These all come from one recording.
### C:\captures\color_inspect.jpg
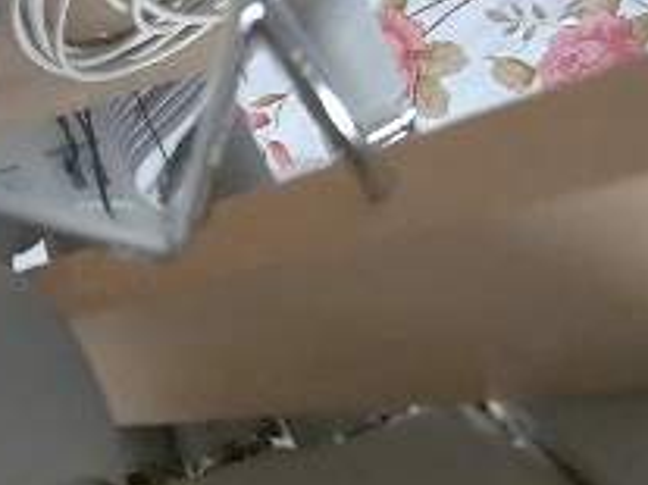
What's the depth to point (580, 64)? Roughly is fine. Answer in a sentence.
The camera is 450 mm from point (580, 64).
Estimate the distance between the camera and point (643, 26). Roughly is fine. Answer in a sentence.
The camera is 444 mm from point (643, 26).
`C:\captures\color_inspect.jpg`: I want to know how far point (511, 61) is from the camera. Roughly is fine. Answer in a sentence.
Point (511, 61) sits about 453 mm away.
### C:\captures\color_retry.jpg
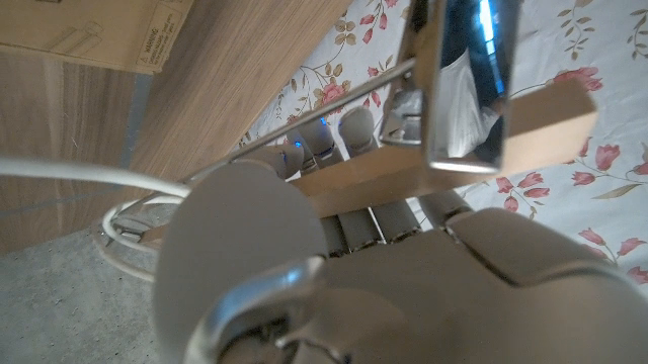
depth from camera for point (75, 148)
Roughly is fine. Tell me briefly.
Close to 338 mm.
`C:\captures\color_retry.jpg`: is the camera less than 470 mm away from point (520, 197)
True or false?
true
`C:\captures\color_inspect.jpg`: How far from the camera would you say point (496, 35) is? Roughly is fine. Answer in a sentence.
The depth is 453 mm.
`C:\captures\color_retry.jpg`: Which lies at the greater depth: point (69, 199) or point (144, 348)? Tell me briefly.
Point (144, 348), I'd say.
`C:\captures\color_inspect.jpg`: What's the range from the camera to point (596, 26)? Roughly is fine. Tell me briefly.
Estimated at 447 mm.
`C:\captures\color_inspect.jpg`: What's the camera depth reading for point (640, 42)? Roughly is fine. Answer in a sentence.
Point (640, 42) sits about 445 mm away.
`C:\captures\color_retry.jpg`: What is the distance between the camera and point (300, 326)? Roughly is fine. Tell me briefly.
Maybe 53 mm.
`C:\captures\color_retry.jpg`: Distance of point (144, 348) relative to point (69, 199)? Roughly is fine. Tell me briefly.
Looks like 403 mm.
